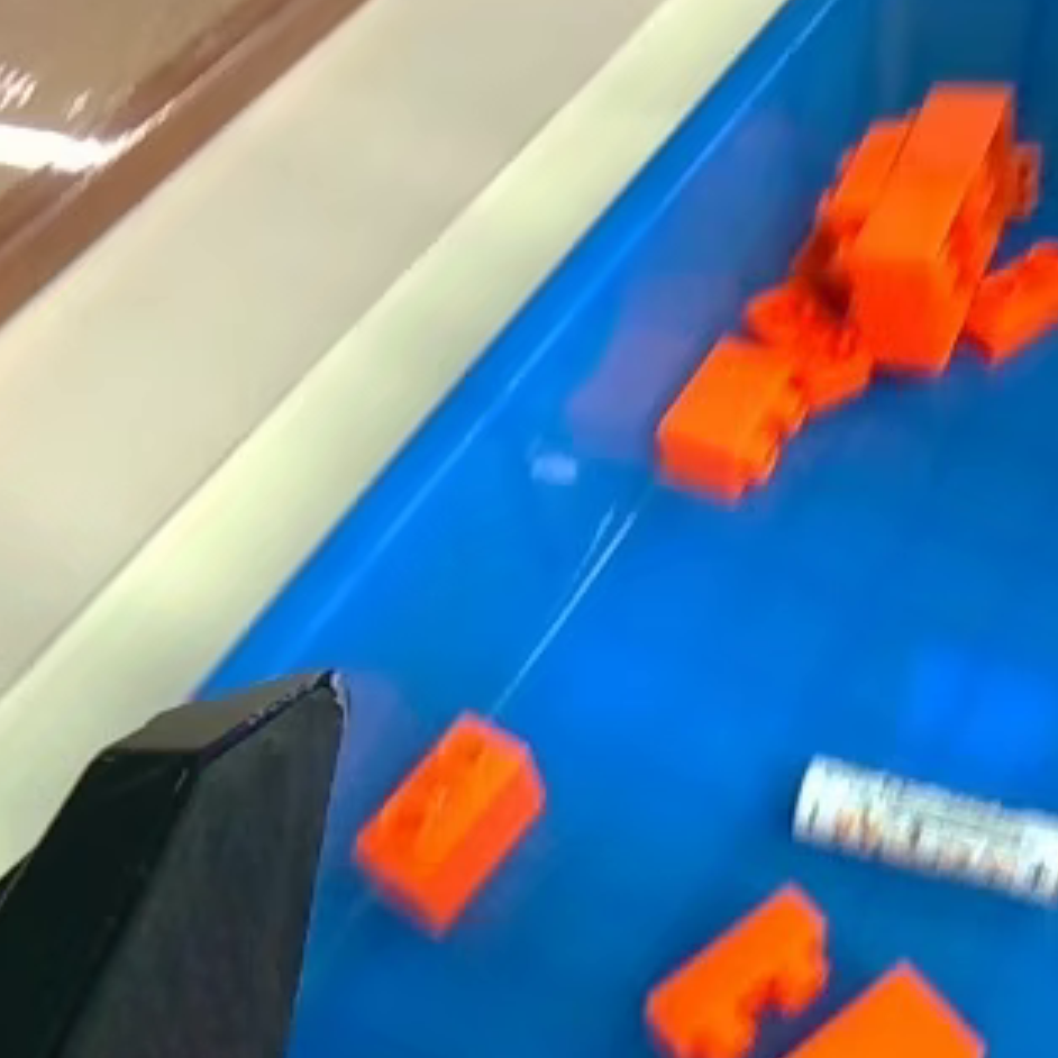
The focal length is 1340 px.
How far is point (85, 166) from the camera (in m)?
0.35
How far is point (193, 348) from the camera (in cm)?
32.3
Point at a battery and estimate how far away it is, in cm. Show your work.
Location: (864, 813)
Edge pixels: (924, 870), (945, 788)
Apparent span = √((945 − 924)² + (870 − 788)²) = 85 px
True span ≈ 1.4 cm
Distance from the camera = focal length × true span / apparent span = 1340 × 1.4 / 85 = 22.1 cm
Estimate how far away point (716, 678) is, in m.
0.25
